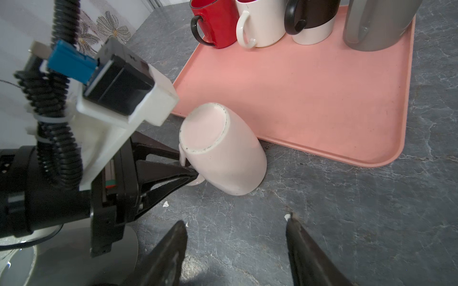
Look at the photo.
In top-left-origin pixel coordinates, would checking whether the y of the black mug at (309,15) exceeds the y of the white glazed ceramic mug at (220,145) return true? no
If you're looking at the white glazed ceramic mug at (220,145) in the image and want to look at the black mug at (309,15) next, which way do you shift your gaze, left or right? right
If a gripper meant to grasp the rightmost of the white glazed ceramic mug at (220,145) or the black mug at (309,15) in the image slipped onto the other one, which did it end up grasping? the white glazed ceramic mug
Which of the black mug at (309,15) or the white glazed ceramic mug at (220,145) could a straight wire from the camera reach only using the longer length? the black mug
